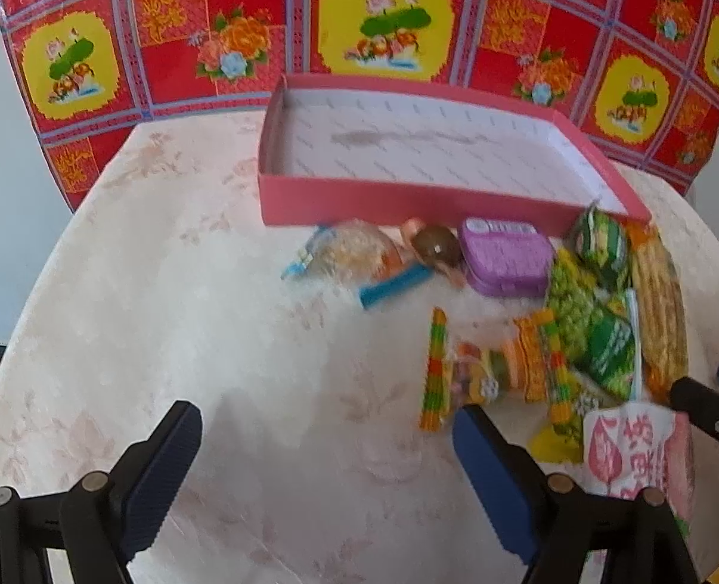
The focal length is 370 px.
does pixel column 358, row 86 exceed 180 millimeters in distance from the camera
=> yes
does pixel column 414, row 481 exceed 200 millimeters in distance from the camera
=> no
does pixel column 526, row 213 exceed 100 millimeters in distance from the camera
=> yes
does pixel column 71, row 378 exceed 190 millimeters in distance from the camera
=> no
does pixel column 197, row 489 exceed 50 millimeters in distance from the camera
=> yes
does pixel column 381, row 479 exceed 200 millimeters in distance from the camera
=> no
